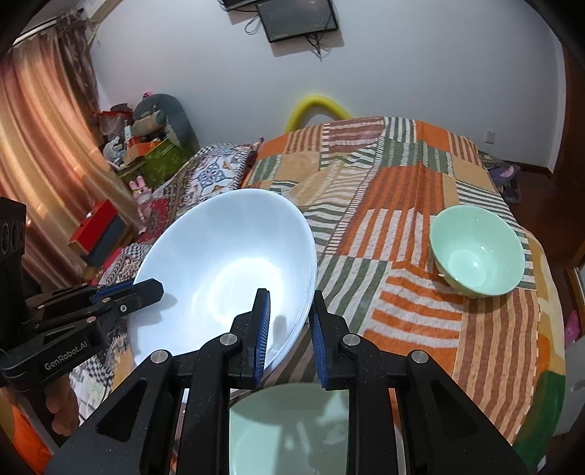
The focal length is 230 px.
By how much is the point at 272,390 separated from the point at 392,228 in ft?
0.880

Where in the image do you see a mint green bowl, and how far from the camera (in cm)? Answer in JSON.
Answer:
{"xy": [475, 252], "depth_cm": 23.5}

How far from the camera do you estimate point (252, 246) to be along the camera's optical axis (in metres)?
0.165

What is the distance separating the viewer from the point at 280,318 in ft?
0.451

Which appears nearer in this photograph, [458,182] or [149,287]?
[149,287]

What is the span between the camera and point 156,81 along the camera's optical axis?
44.59 inches

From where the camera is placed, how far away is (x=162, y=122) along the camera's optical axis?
1.226 meters

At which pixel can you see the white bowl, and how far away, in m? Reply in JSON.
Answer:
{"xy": [226, 263], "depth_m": 0.172}

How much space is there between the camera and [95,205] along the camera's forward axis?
1.153 meters

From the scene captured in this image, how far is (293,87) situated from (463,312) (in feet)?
4.577

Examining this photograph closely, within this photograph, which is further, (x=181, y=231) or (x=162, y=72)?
(x=162, y=72)

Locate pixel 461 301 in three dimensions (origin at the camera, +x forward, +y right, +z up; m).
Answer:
(0.209, 0.215, -0.071)

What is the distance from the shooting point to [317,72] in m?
1.032

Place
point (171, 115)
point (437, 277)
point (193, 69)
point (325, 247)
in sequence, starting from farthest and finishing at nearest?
1. point (171, 115)
2. point (193, 69)
3. point (325, 247)
4. point (437, 277)

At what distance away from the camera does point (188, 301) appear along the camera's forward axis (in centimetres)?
16.3

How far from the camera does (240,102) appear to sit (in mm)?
1256

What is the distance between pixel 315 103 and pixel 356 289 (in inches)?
50.45

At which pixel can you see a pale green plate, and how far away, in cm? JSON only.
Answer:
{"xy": [285, 428], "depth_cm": 17.3}

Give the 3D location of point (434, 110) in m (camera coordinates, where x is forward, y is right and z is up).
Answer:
(1.003, 0.925, 0.830)

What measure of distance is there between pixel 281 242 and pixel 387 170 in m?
0.418
